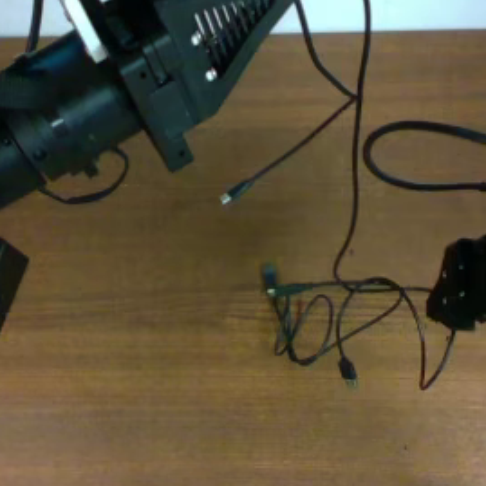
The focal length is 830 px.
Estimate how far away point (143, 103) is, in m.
0.372
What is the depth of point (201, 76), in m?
0.414
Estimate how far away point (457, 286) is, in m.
0.598
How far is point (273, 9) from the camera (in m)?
0.416
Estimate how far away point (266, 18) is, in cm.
41.6
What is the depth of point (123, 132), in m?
0.407
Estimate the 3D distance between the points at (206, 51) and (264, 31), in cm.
3.4
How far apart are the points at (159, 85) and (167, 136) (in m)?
0.025
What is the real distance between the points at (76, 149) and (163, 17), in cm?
7.5
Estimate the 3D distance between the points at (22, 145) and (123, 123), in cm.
5.0
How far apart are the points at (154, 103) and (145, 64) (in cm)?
6.6
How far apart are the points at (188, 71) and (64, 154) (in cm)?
7.5
